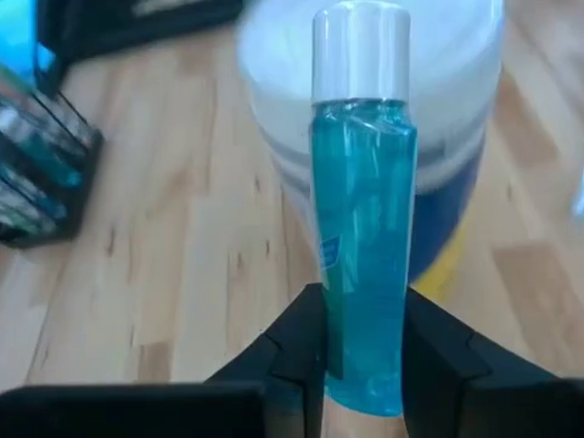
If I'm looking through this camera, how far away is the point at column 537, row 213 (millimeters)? 307 millimeters
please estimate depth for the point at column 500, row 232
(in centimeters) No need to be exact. 31 centimeters
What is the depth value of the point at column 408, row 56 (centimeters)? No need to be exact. 9 centimeters
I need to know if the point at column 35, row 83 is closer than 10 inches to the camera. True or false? false
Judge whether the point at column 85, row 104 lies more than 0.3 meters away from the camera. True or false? true
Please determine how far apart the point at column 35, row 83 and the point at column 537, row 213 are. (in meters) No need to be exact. 0.52 meters
